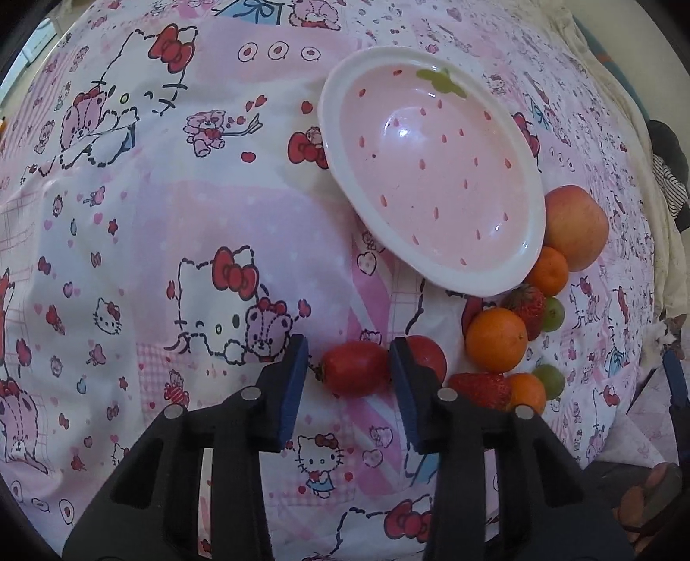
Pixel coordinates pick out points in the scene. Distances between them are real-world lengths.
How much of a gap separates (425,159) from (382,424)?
0.172 metres

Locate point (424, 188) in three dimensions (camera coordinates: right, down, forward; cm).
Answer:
(5.3, -6.0, 16.8)

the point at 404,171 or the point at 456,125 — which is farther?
the point at 456,125

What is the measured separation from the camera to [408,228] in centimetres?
15.5

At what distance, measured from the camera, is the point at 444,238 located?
0.167m

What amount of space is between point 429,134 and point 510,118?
0.321 ft

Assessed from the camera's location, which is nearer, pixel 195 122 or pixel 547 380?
pixel 195 122

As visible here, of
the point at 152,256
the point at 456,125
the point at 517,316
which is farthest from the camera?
the point at 456,125

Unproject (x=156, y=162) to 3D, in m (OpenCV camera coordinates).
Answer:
(-0.095, -0.057, 0.099)

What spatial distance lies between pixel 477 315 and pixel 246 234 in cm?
14.4

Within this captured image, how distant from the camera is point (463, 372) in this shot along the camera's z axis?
0.150 metres

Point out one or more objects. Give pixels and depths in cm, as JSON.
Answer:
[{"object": "oblong red tomato", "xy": [355, 368], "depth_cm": 11.1}, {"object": "empty bowl", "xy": [534, 241], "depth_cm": 17.1}]

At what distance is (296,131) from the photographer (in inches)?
5.40

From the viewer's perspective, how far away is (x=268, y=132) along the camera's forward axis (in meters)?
0.133

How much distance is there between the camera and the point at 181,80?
0.112m

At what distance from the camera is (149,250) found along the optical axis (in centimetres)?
9.8

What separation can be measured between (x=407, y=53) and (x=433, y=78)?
0.106 ft

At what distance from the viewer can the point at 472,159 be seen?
0.187m
